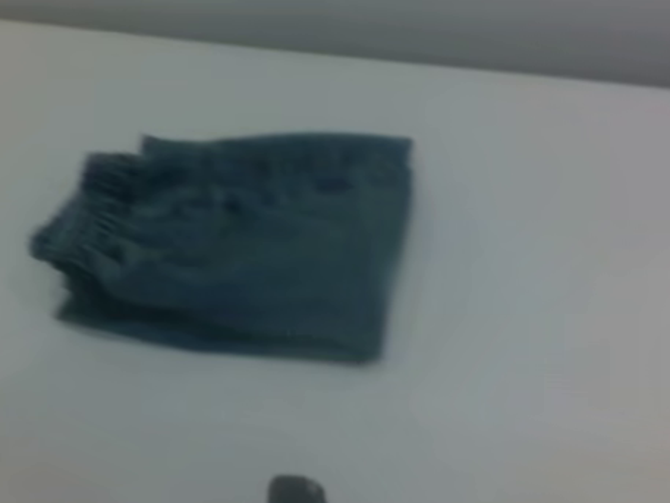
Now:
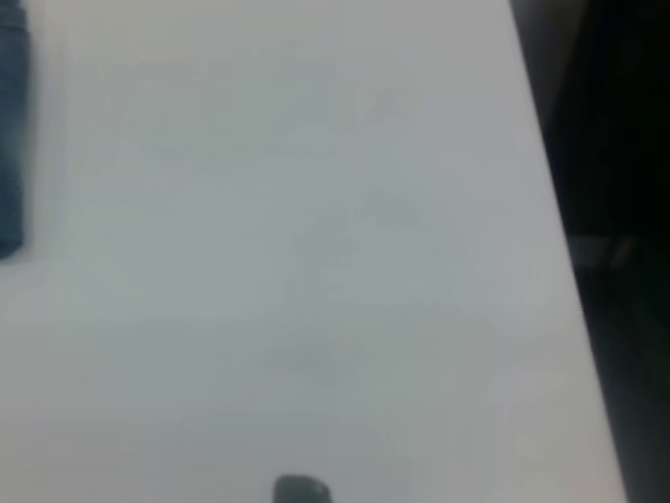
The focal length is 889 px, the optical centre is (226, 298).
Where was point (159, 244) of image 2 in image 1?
[491, 381]
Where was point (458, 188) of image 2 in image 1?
out of view
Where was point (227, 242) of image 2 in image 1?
[553, 392]
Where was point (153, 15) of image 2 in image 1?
[519, 185]
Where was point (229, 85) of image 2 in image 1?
[578, 256]
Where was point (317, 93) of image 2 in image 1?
[661, 276]
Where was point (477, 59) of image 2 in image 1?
out of view
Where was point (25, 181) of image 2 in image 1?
[387, 307]
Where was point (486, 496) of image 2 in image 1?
out of view
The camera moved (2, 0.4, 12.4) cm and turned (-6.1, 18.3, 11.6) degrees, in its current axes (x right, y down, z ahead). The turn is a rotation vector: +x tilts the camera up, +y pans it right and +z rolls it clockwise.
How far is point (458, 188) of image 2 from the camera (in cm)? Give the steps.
In image 1: out of view, so can't triangulate
Depth by eye ≈ 52.8 cm
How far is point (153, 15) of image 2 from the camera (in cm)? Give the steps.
In image 1: (519, 185)
Lens distortion: small
Corrected for the turn = (519, 185) rotated by (6.1, -18.3, -11.6) degrees = (193, 67)
Disparity in y = 67 − 15 = 52 px
Pixels from centre = 67 − 298 = -231 px
Depth = (focal length × move down − pixels from centre × move ahead) / disparity = (889 × 0.4 − (-231) × 12.4) / 52 = (355.6 − (-2864.4)) / 52 = 3220 / 52 = 61.9 cm
